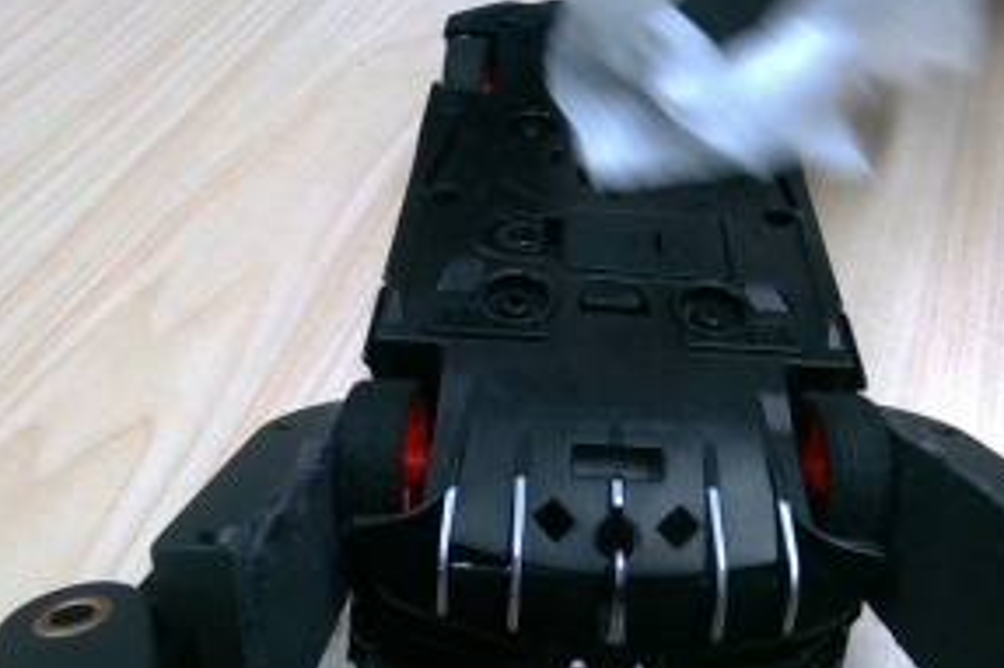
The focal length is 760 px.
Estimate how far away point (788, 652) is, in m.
0.082
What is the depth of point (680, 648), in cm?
7.6
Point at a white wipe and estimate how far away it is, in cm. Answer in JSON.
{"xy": [690, 110], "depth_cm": 11.7}
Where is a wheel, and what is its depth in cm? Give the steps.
Location: (841, 424)
Opposite edges: (844, 396), (844, 536)
Apparent span = 536 - 396 = 140 px
Real span ≈ 1.6 cm
Depth = focal length · real span / apparent span = 760 · 1.6 / 140 = 8.7 cm
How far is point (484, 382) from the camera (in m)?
0.086
